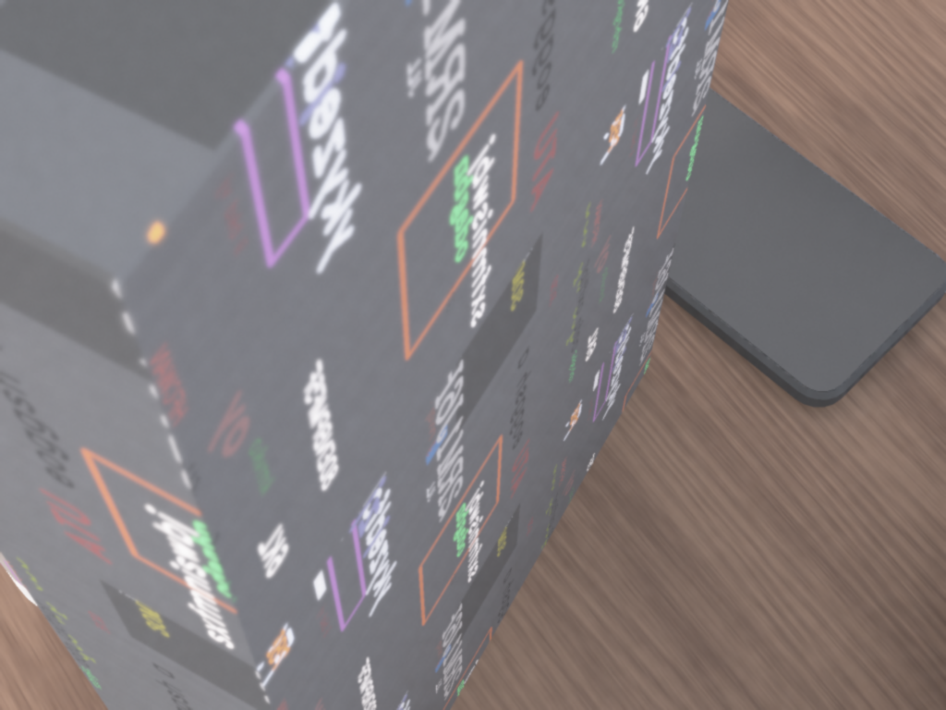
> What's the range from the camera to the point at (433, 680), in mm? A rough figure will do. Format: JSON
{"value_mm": 376}
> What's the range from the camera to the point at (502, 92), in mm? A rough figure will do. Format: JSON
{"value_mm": 214}
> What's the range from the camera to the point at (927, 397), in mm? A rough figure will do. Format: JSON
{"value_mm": 471}
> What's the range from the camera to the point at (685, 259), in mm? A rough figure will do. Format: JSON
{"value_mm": 486}
